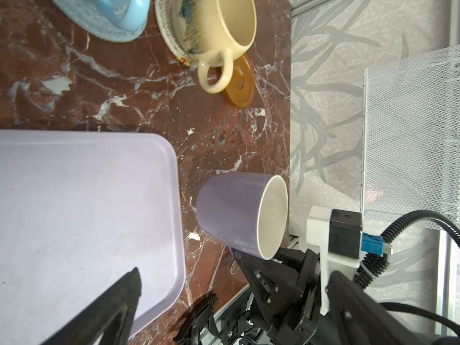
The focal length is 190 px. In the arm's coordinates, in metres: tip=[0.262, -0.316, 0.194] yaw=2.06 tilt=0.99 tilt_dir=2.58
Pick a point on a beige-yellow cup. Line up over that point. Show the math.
Beige-yellow cup: pixel (214, 25)
Where the gripper would land: (92, 220)
Offset right in the image ≈ 0.094 m
Offset up in the image ≈ 0.202 m
Image right, in the arm's axes = (cos(yaw), sin(yaw)) = (cos(2.06), sin(2.06)) = (-0.470, 0.883)
Image up, in the arm's axes = (-sin(yaw), cos(yaw)) = (-0.883, -0.470)
Move = offset right * image right + offset up * image up = 0.094 * (-0.470, 0.883) + 0.202 * (-0.883, -0.470) = (-0.223, -0.012) m
Target = tip + move = (0.262, -0.316) + (-0.223, -0.012) = (0.039, -0.328) m
Length of the move = sqrt((-0.223)^2 + (-0.012)^2) = 0.223 m
Lined up before moving (within 0.02 m)? 0.223 >= 0.02, so no
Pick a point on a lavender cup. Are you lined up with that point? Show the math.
Lavender cup: pixel (243, 200)
Where the gripper would land: (92, 220)
Offset right in the image ≈ 0.091 m
Offset up in the image ≈ 0.020 m
Image right, in the arm's axes = (cos(yaw), sin(yaw)) = (cos(2.06), sin(2.06)) = (-0.470, 0.883)
Image up, in the arm's axes = (-sin(yaw), cos(yaw)) = (-0.883, -0.470)
Move = offset right * image right + offset up * image up = 0.091 * (-0.470, 0.883) + 0.020 * (-0.883, -0.470) = (-0.060, 0.071) m
Target = tip + move = (0.262, -0.316) + (-0.060, 0.071) = (0.202, -0.245) m
Length of the move = sqrt((-0.060)^2 + 0.071^2) = 0.093 m
Lined up (within 0.02 m)? 0.093 >= 0.02, so no
